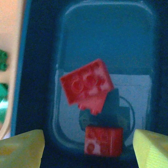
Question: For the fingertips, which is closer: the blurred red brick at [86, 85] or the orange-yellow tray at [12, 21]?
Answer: The answer is the blurred red brick.

